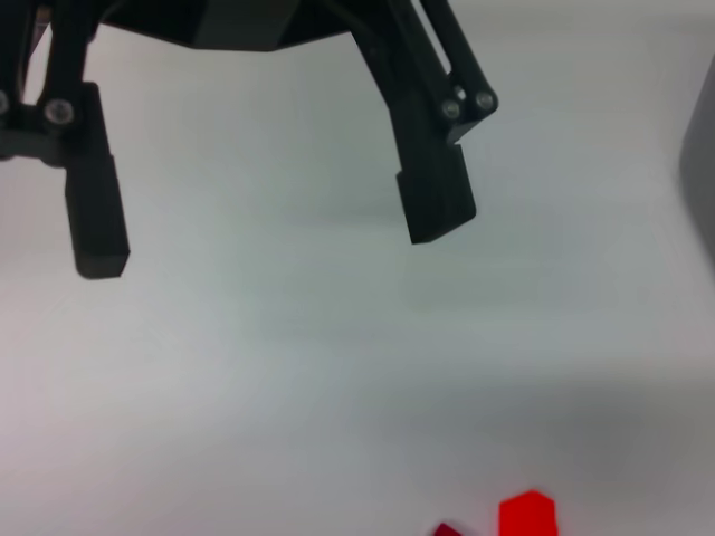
How far from the camera would you say the spot at (199, 427) is in inches?
=> 9.6 inches
How far away from the viewer does the small red block at (525, 517) sit in inches?
=> 8.6 inches
Is the spot at (181, 109) more remote from the camera than the spot at (117, 409)?
=> yep
depth of the spot at (7, 371)
(Unit: inches)
=> 10.2 inches
When you look at this photo, can you tell me which of the two, the spot at (657, 93) or the spot at (5, 388), is positioned farther away from the camera that took it?
=> the spot at (657, 93)
Measure the straight-line distance from the spot at (682, 134) to the spot at (5, 388). (Unit: inches)
=> 13.8 inches
How far off is the spot at (682, 134) from whoever took this picture in inches?
=> 14.7 inches
Give the 3D distance separating the spot at (181, 109) and the small red block at (525, 517). (Unit: inches)
=> 11.3 inches
